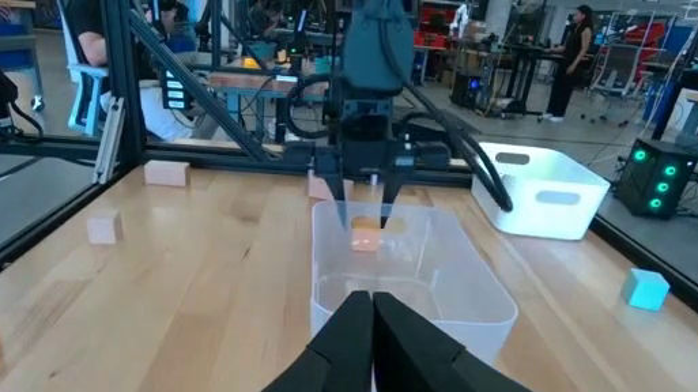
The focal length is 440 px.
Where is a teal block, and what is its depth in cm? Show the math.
Location: (645, 286)
Edge pixels: (641, 307), (650, 271)
Size in the image = √((650 − 641)² + (307 − 271)²) = 37 px
Actual size ≈ 3.9 cm
Depth = focal length × actual size / size in the image = 440 × 3.9 / 37 = 46.4 cm
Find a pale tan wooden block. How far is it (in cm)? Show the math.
Location: (165, 172)
Edge pixels: (144, 173), (188, 173)
Size in the image = 188 − 144 = 44 px
Actual size ≈ 6.7 cm
Depth = focal length × actual size / size in the image = 440 × 6.7 / 44 = 67.0 cm
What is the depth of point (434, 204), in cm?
68.9
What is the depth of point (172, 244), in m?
0.50
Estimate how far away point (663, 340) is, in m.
0.41
